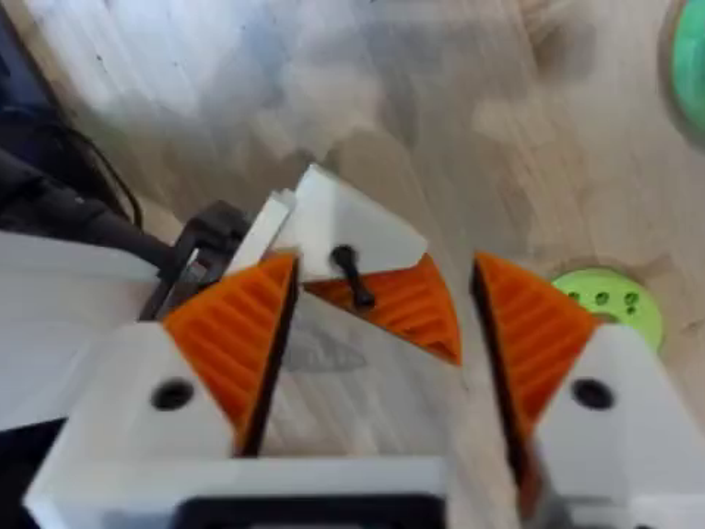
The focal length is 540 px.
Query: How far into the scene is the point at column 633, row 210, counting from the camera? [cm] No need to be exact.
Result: Roughly 35 centimeters
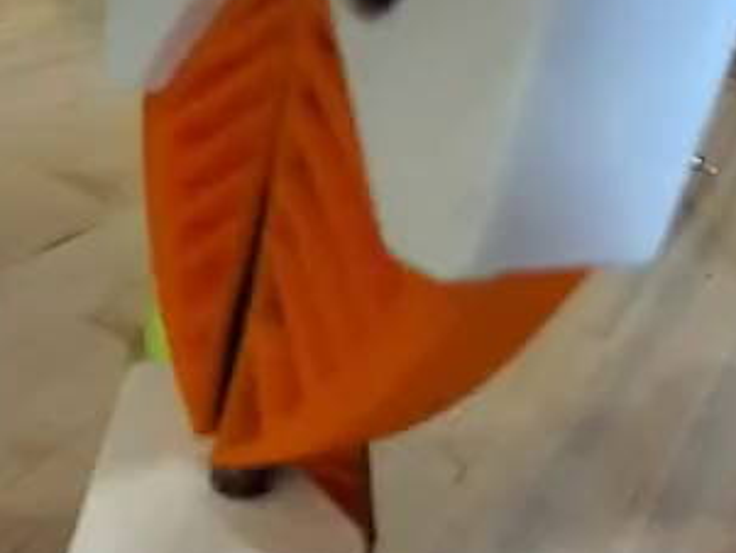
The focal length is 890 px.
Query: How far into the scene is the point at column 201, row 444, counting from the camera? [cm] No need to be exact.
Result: Roughly 14 centimeters
